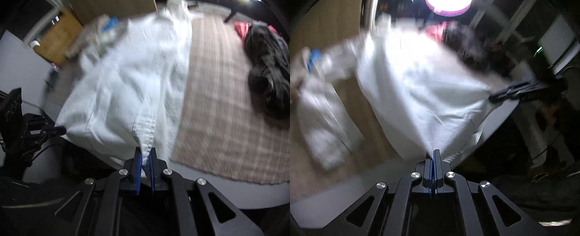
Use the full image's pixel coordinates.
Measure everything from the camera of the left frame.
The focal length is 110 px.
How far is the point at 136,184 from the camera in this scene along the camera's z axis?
0.07 metres

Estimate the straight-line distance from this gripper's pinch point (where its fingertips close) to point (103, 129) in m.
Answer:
0.06

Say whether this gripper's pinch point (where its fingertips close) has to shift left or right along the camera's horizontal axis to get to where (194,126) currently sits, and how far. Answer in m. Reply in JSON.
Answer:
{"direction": "right", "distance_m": 0.078}

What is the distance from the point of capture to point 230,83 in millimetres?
147

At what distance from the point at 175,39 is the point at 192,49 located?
0.04m

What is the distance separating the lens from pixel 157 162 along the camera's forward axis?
0.286 feet

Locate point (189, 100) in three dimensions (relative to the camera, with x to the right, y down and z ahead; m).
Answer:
(0.074, -0.033, 0.173)

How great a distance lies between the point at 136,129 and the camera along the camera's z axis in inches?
4.44

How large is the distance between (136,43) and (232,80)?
18.9 cm

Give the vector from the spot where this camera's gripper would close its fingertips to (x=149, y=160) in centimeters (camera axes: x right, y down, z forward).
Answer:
(0.3, 0.0, -3.1)

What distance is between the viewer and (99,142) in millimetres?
138

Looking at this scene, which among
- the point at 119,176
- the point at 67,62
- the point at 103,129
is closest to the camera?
the point at 119,176

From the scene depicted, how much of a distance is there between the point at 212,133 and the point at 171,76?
0.11 meters

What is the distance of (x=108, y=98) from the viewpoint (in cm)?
15.2

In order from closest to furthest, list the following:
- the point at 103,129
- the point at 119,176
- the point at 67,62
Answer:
1. the point at 119,176
2. the point at 103,129
3. the point at 67,62

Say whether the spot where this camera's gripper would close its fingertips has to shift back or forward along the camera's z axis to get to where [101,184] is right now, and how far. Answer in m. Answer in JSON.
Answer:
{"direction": "back", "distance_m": 0.065}

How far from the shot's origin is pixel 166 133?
161 mm

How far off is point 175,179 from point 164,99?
122 millimetres

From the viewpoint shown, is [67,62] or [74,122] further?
[67,62]

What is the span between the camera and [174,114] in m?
0.16

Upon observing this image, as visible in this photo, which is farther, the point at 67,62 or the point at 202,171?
the point at 67,62

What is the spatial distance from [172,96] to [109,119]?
0.10 metres

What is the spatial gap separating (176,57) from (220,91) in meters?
0.10

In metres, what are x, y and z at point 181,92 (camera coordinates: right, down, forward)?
(0.060, -0.044, 0.167)

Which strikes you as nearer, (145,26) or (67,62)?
(145,26)

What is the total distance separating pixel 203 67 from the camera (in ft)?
0.55

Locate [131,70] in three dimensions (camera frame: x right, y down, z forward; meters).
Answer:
(-0.020, -0.077, 0.160)
